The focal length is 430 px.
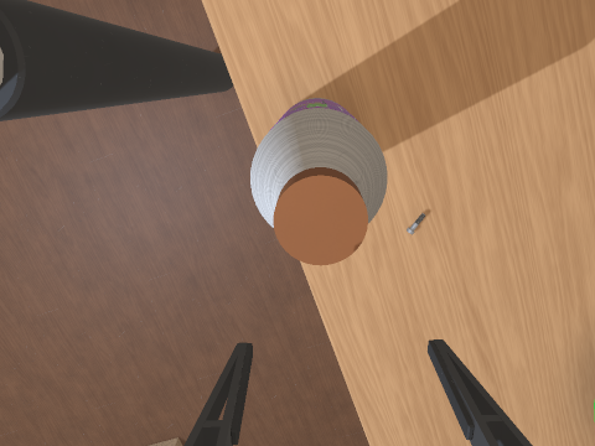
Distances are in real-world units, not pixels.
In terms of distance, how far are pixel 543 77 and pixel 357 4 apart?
13.9 centimetres

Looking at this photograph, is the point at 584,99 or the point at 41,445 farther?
the point at 41,445

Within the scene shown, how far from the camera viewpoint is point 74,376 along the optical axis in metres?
1.38

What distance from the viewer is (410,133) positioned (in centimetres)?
31.0

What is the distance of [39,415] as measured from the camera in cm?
143.3

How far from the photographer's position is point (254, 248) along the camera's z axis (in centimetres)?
121.6

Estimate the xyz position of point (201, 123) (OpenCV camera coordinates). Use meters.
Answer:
(-0.247, -0.257, 1.111)

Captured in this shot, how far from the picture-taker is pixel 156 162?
1148mm

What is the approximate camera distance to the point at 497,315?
1.163ft

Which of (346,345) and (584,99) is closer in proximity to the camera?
(584,99)

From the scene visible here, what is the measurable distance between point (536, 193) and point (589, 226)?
52 mm

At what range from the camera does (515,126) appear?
0.30 metres

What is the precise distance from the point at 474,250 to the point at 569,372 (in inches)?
5.94

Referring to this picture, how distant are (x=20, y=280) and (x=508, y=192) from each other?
4.510 ft

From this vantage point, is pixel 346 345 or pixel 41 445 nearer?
pixel 346 345

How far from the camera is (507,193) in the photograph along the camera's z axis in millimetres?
321

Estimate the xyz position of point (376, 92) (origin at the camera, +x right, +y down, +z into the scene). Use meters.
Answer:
(0.056, -0.093, 0.302)
